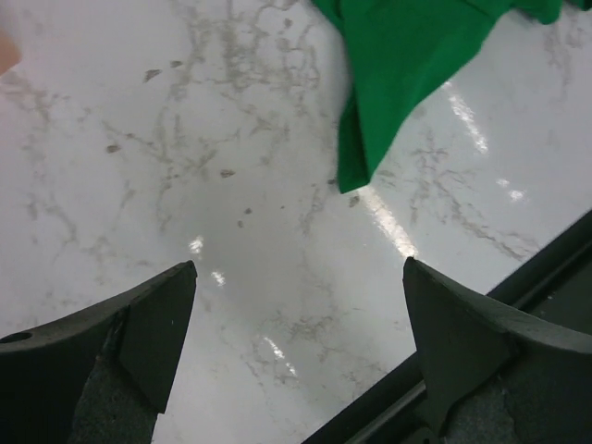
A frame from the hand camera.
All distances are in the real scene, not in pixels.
- For the log: distance between the spot at pixel 146,80 and the spot at pixel 398,410?
- 34 cm
- From the spot at pixel 468,104, how far is the spot at pixel 529,90?
- 6 cm
- Is the spot at pixel 398,410 farther from the camera than the spot at pixel 146,80, or is it the other way around?
- the spot at pixel 398,410
- Where along the depth axis is the spot at pixel 193,18, counting from the camera?
- 27 cm
- Roughly how far is the spot at pixel 193,18 from the spot at pixel 48,278 in the actual scene?
- 22 cm
- Estimate the camera's range to the spot at pixel 414,85.
- 27 cm
